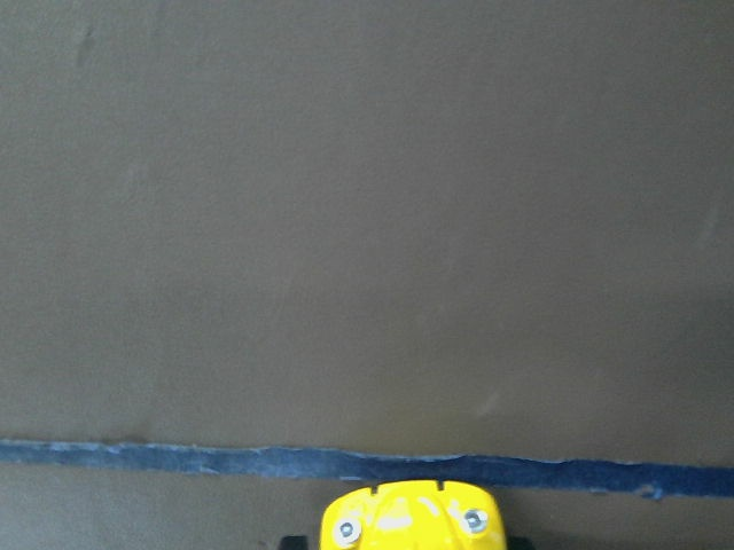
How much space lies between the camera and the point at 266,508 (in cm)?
15.2

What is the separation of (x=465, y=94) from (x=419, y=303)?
0.168 feet

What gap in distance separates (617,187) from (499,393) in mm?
59

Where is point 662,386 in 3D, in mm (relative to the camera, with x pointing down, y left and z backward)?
(28, -77, -139)

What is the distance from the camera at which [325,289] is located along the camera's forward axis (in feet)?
0.45

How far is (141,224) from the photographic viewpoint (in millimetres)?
133

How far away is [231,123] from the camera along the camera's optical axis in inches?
4.99

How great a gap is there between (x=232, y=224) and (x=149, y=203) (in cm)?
2.1

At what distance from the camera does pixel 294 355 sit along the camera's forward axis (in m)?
0.14

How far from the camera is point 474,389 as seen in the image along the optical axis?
141 millimetres

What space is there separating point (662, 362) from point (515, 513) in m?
0.06

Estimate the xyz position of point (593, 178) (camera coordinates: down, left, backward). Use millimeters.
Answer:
(-24, -54, -127)

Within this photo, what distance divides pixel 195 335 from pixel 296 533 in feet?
0.21

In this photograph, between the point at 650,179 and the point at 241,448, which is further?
the point at 241,448

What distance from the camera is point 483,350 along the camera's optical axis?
0.14 m

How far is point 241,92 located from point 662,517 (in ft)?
0.52

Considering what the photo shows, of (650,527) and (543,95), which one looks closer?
(543,95)

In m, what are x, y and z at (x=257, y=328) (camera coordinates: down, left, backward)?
(0.013, 0.029, -0.139)

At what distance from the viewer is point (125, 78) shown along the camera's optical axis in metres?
0.12

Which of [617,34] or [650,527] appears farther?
[650,527]

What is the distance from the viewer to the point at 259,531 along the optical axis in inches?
6.05
